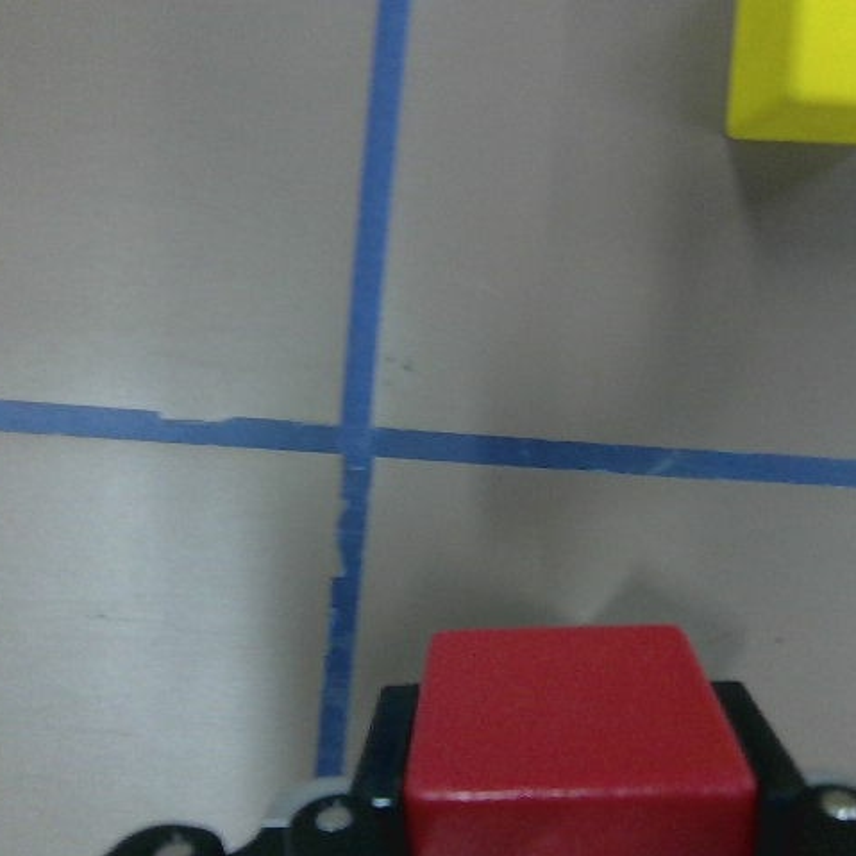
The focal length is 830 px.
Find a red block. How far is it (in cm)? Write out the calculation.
Pixel: (567, 742)
Endpoints: (411, 742), (737, 742)
Size in pixels = 737 - 411 = 326 px
True size ≈ 5.2 cm
Depth = focal length · true size / size in pixels = 830 · 5.2 / 326 = 13.2 cm
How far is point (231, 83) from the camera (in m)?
0.253
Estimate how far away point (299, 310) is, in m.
0.264
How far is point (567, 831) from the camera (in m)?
0.127
